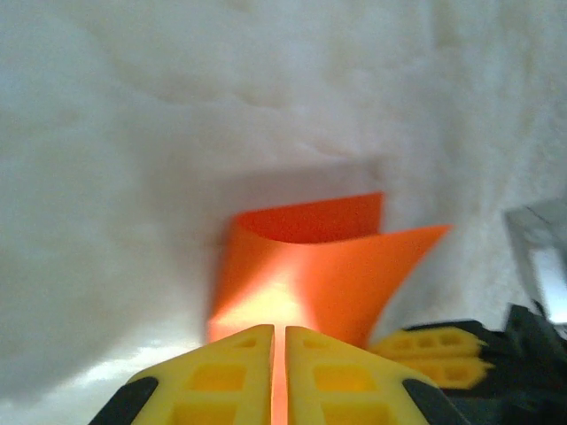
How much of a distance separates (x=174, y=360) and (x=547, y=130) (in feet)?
1.473

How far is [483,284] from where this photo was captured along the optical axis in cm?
31.9

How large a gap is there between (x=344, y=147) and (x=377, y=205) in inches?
1.58

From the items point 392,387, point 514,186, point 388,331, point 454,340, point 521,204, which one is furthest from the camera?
point 521,204

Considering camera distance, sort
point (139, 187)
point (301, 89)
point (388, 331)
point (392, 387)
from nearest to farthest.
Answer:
point (392, 387) → point (139, 187) → point (301, 89) → point (388, 331)

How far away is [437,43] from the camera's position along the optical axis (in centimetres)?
17.3

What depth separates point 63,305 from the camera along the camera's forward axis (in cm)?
8.1

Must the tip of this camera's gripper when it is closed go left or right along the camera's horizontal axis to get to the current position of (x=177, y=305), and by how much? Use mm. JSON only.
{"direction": "left", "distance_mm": 30}

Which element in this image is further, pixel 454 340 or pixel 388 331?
pixel 388 331

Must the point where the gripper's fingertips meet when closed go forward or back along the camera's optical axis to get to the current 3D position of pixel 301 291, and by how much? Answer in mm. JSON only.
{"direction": "forward", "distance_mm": 47}

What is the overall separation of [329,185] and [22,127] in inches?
3.92

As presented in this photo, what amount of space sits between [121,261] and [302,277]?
73 millimetres

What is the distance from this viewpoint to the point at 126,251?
8.8 centimetres

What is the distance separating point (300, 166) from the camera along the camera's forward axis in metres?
0.125

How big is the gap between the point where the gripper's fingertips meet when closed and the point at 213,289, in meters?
0.029

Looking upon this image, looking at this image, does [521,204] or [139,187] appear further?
[521,204]

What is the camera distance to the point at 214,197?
0.103 meters

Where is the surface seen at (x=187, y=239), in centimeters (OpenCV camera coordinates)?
(-2.6, 0.7, 10.0)

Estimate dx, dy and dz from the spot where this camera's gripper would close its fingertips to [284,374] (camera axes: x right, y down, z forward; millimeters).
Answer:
(2, 33, 53)

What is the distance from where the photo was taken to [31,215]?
73 millimetres

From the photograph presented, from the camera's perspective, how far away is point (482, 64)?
217mm

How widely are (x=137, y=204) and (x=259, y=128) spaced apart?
0.144 ft

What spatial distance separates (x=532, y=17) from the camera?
0.856 feet

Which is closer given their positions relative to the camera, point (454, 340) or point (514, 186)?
point (454, 340)

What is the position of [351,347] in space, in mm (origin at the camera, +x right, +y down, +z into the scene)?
(16, 29, 77)

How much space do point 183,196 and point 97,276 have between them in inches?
1.17

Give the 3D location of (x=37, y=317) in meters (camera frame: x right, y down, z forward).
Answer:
(-0.054, 0.023, 0.078)
